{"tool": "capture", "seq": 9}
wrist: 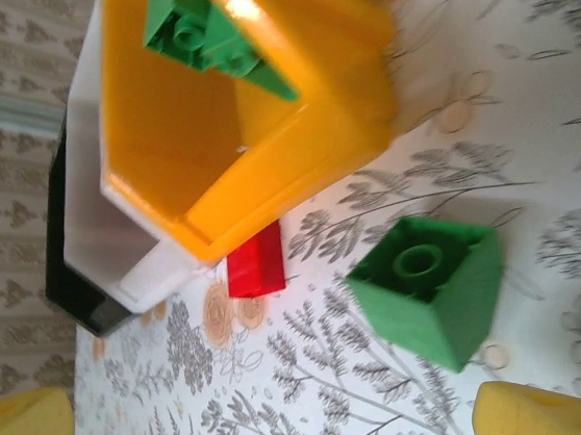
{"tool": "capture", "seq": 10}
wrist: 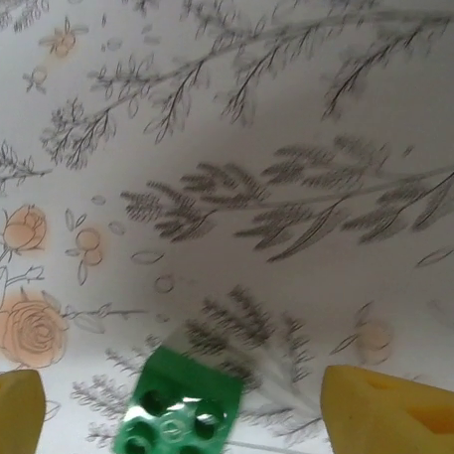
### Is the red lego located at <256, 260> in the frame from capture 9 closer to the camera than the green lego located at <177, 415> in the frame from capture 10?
no

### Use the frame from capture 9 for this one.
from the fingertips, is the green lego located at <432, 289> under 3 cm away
no

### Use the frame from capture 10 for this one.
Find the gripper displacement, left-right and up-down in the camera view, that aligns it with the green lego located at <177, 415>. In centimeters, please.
0.2 to the left, 2.3 down

